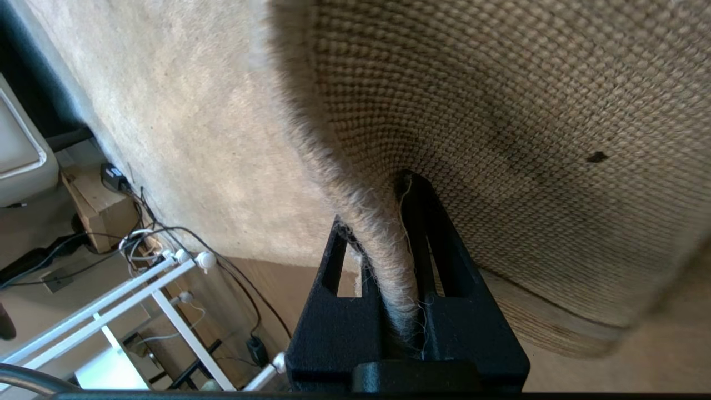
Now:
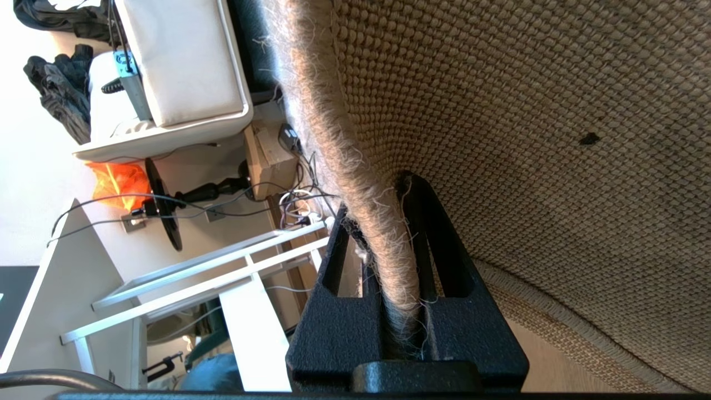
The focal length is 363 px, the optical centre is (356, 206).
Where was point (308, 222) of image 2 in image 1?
[163, 261]
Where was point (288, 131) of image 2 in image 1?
[109, 170]
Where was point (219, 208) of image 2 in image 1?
[61, 272]
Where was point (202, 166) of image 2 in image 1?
[24, 232]
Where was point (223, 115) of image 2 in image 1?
[11, 170]
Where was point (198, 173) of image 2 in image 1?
[20, 241]
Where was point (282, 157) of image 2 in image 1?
[111, 200]
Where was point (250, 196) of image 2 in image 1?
[94, 250]
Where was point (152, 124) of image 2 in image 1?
out of view
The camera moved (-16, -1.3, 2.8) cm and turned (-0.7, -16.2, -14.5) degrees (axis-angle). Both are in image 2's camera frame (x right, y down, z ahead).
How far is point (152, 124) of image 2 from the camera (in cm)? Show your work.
Same point in image 1: out of view, so can't triangulate
Depth ≈ 127.2 cm
